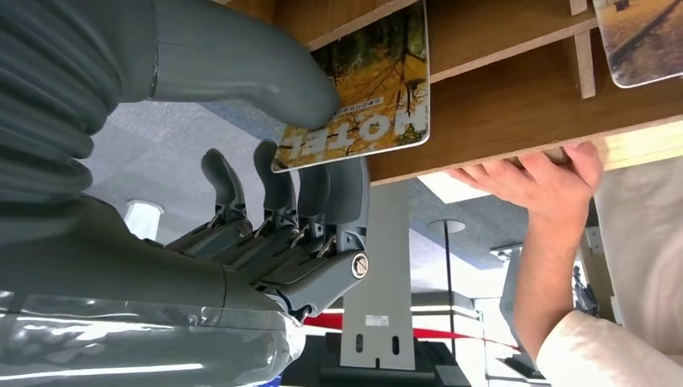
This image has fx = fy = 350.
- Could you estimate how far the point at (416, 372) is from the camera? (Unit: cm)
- around 96.8 cm
